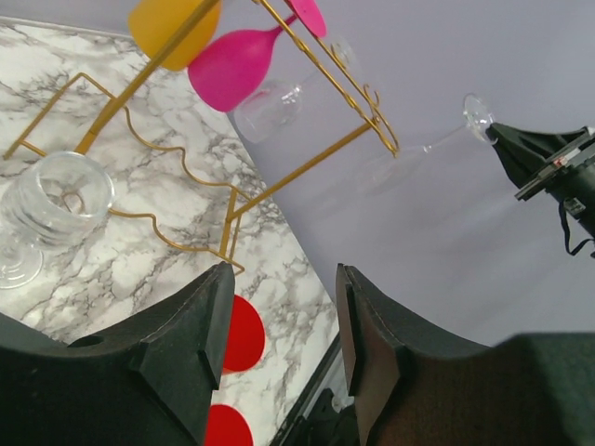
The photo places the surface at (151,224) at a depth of 541 millimetres.
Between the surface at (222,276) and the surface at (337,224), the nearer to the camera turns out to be the surface at (222,276).
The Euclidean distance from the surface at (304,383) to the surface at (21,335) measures 465 millimetres.
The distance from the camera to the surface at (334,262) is 837 millimetres.
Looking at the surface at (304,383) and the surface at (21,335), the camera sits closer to the surface at (21,335).
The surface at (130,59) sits 638 millimetres from the camera.
